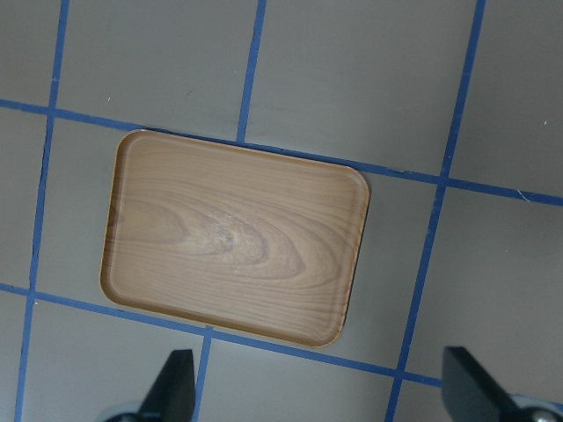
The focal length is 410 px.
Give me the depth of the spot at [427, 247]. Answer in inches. Roughly 19.0 in.
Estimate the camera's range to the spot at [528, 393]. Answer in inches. That's 19.2 in.
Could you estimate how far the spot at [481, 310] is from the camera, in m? I'd estimate 0.483 m.
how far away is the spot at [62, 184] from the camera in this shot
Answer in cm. Roughly 51.7 cm.
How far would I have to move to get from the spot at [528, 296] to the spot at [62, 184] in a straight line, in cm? Around 58.5 cm, point to point.
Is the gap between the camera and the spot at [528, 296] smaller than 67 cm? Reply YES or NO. YES.
